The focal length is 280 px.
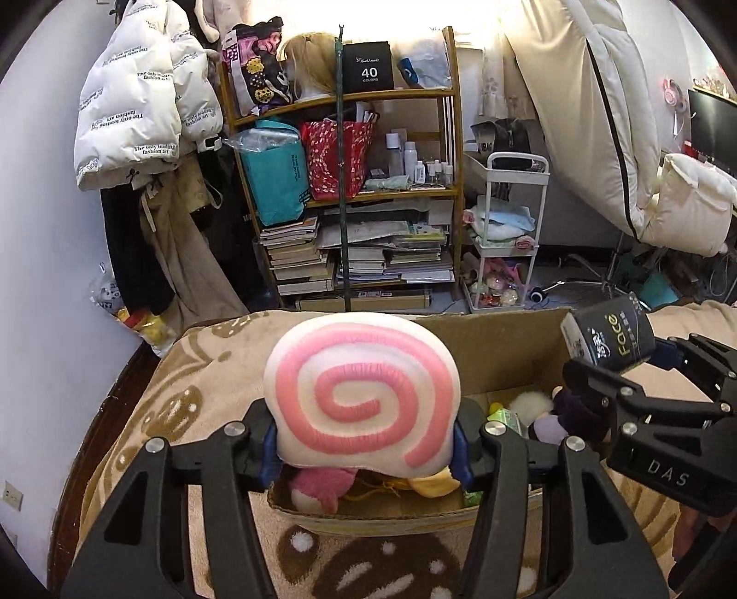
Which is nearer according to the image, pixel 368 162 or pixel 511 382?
pixel 511 382

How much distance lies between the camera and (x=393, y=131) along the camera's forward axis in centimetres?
84.6

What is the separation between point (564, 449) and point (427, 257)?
96.6cm

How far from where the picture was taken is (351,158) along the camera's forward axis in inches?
30.03

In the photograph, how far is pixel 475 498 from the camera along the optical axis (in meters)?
0.179

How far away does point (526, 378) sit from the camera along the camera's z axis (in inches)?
10.27

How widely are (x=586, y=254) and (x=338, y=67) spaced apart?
55.44 inches

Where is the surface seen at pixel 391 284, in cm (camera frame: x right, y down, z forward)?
(9.6, -5.7, 102.3)

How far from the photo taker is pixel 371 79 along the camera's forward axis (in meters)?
0.629

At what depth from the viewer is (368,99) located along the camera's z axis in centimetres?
68.6

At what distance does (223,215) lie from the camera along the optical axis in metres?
0.920

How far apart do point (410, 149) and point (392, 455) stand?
0.952 metres

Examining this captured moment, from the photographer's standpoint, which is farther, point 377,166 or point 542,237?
point 542,237

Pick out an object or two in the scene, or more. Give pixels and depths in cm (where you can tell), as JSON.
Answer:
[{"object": "white puffer jacket", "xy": [134, 96]}, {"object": "crowded wooden shelf", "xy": [399, 195], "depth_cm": 83.4}, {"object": "white trolley", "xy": [506, 240], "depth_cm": 75.7}, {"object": "pink spiral", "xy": [363, 392], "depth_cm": 8.7}, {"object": "open cardboard box", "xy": [506, 349], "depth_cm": 23.5}]

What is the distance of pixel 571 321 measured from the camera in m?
0.132

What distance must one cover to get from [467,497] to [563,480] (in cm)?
17.8

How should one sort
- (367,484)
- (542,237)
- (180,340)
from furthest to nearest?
(542,237)
(180,340)
(367,484)

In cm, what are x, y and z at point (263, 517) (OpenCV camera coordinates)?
(-8.9, 19.1, 18.4)
